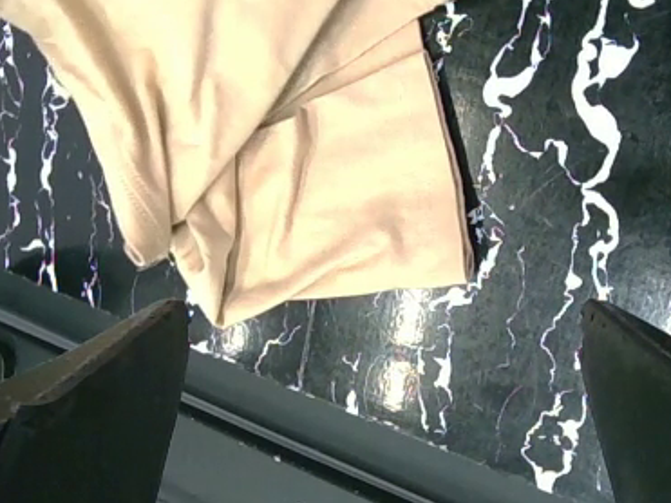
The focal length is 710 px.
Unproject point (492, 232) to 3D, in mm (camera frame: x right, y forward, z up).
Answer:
(74, 327, 9)

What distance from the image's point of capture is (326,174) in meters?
0.357

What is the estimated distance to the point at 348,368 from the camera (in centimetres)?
37.7

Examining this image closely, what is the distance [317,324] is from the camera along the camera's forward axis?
0.382 metres

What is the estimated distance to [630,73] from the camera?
0.286m

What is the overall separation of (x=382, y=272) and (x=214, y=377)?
142mm

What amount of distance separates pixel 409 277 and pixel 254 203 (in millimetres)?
97

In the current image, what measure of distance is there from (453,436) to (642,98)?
184mm

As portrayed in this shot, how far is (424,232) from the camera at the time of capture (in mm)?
330

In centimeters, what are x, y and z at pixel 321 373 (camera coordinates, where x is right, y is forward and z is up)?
(-0.7, 38.6, -6.6)

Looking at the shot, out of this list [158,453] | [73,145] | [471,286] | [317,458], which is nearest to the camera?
[158,453]

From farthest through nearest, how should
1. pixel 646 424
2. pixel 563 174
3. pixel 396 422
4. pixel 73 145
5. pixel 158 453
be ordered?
pixel 73 145
pixel 396 422
pixel 563 174
pixel 158 453
pixel 646 424

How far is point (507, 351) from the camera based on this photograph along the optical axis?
1.090 ft

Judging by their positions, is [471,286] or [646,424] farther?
[471,286]

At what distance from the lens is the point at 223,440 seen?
1.392 feet

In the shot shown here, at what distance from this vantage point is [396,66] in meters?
0.330

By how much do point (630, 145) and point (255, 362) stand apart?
232 mm

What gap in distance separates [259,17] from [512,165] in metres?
0.133

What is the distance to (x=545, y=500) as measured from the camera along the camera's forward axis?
1.107ft

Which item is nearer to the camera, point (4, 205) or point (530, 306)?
point (530, 306)

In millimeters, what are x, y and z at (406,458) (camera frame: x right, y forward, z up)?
(37, 373, -108)

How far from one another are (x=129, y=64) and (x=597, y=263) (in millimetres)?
244

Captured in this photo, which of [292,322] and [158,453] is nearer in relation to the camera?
[158,453]
